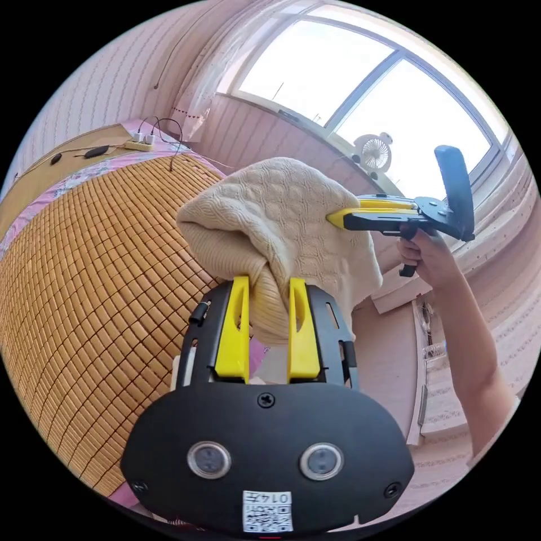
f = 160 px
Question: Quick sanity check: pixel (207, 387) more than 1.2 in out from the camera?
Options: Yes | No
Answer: Yes

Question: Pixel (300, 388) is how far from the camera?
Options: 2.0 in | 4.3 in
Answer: 2.0 in

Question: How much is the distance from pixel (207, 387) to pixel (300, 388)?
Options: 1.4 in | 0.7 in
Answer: 1.4 in

